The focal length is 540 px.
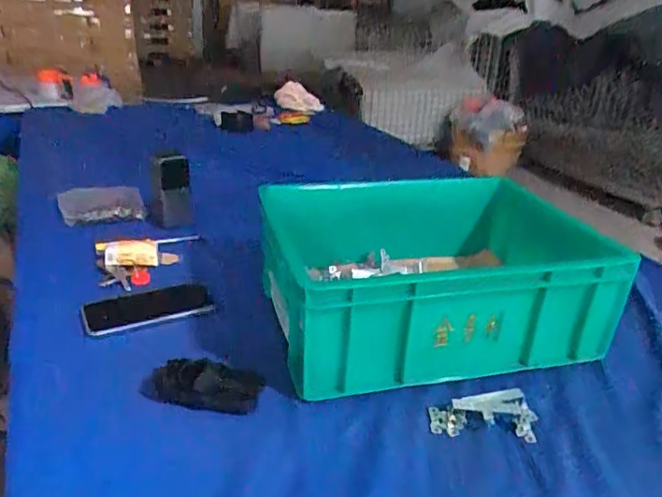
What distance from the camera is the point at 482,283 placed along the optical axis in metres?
0.581

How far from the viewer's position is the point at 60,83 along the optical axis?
1.769m

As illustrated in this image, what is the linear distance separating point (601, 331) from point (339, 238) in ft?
1.310

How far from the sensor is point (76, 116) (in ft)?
5.203

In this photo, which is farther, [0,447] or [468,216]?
[0,447]

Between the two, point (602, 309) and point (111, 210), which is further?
point (111, 210)

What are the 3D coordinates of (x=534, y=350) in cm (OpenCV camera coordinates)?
(24.2, 12.1, 64.5)

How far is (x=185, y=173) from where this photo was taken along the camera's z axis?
101.8 cm

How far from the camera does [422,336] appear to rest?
23.40 inches

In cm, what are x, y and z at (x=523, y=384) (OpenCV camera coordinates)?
(22.3, 15.7, 62.8)

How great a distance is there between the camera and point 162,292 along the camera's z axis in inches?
31.55

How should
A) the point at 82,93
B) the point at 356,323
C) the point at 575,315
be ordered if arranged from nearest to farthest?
the point at 356,323 → the point at 575,315 → the point at 82,93

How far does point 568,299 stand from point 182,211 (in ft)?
2.754

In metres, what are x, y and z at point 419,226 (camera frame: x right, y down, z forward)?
(0.143, -0.035, 0.877)

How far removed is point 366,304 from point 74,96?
1.601m

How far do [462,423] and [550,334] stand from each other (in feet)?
0.546

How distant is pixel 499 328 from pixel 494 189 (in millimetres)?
293

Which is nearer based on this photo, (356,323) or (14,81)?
(356,323)

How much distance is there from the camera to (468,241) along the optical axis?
0.895 meters

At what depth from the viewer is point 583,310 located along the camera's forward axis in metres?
0.640

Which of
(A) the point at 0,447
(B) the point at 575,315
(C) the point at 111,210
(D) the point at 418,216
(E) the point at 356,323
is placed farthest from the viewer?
(A) the point at 0,447

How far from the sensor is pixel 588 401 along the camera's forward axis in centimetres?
62.7

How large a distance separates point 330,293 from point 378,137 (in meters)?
1.548
